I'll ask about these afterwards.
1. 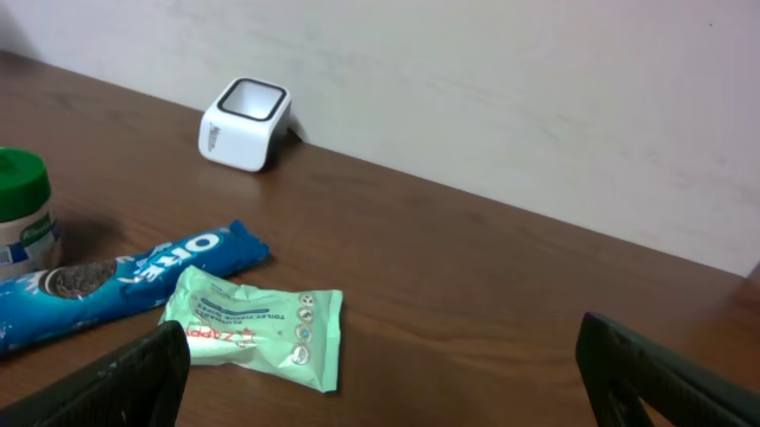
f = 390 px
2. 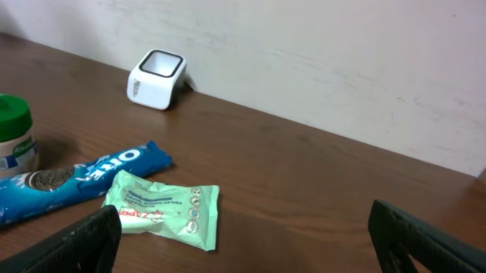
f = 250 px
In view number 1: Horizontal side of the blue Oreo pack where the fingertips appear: right
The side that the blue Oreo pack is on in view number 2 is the left.
